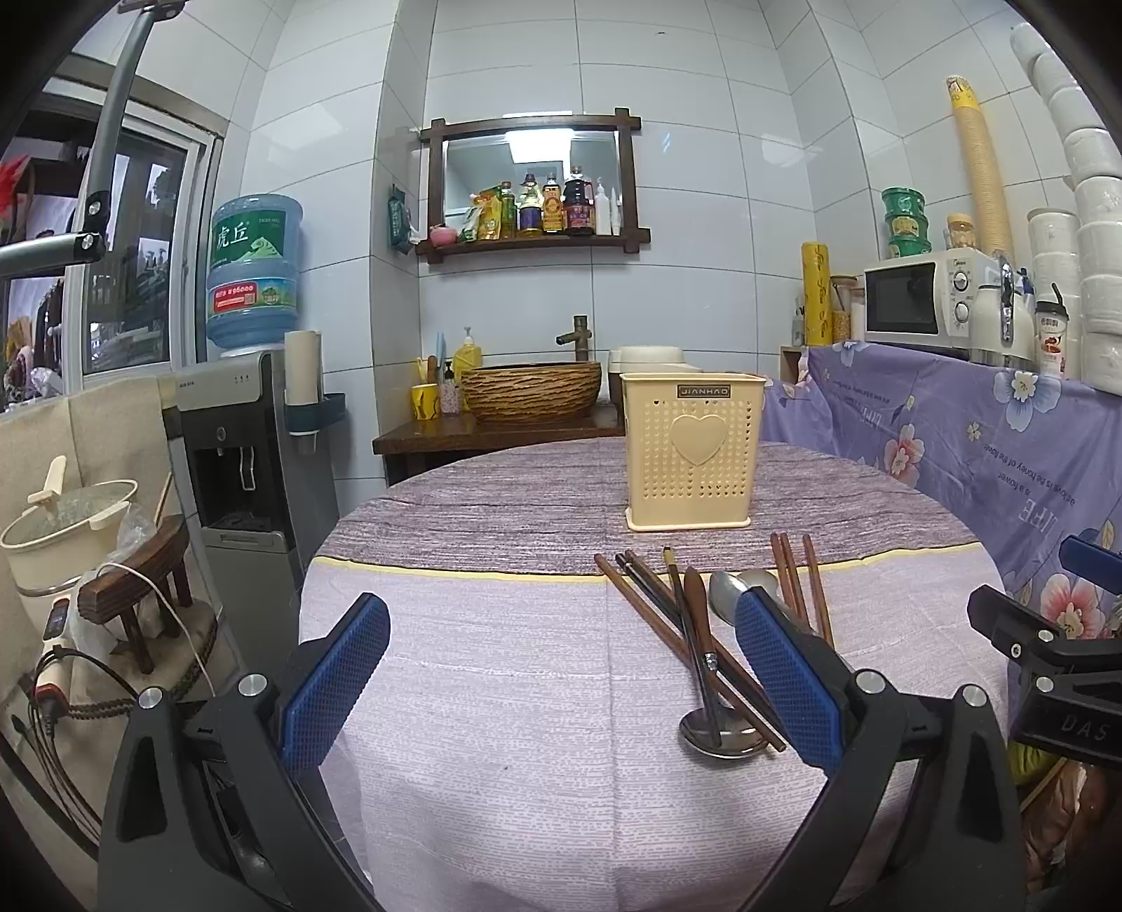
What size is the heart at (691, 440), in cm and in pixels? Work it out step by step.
Real size ≈ 5.2 cm
Endpoints: (679, 455), (714, 414)
Apparent size = √((714 - 679)² + (455 - 414)²) = 54 px
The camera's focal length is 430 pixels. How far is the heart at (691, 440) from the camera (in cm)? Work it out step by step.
Distance from the camera = focal length × real size / apparent size = 430 × 5.2 / 54 = 41.4 cm
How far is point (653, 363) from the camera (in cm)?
93.1
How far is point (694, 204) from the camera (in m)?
1.25
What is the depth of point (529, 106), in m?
1.14
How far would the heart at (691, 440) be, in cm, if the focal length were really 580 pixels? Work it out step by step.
Distance from the camera = focal length × real size / apparent size = 580 × 5.2 / 54 = 55.9 cm
